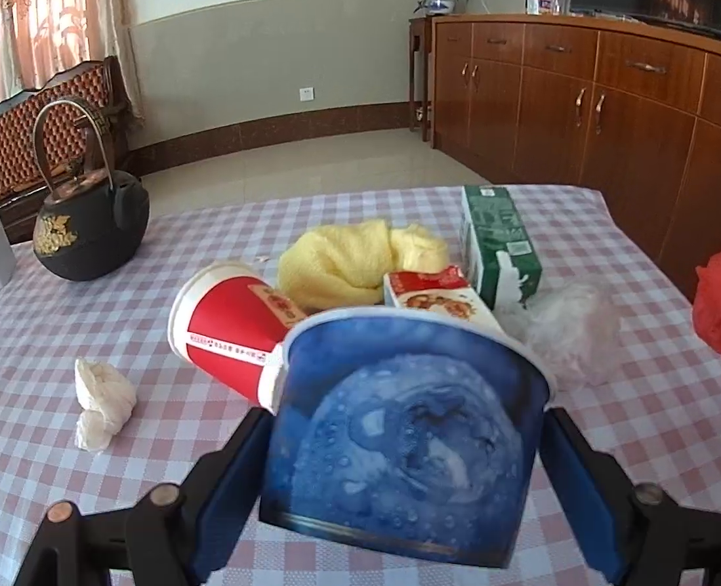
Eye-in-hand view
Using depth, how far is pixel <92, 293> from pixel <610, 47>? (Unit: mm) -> around 1292 millimetres
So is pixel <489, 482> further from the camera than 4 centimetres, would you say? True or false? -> true
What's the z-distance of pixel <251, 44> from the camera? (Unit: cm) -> around 202.8 centimetres
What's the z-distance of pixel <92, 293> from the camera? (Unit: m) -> around 0.344 metres
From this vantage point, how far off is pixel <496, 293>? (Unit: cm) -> around 22.9 centimetres
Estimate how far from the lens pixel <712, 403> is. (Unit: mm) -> around 175 millimetres
